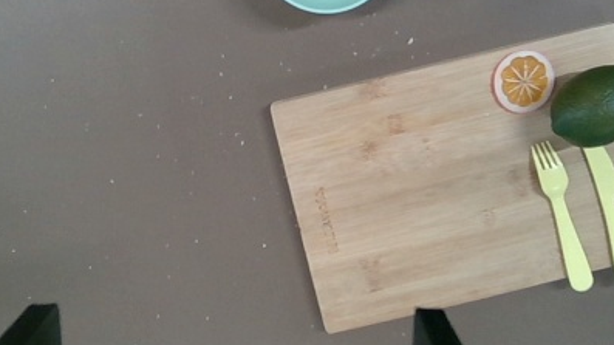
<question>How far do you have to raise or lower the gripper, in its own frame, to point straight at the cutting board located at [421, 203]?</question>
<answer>Down 81mm.</answer>
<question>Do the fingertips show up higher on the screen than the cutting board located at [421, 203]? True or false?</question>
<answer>False.</answer>
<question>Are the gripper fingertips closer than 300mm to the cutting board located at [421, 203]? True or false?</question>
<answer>False.</answer>
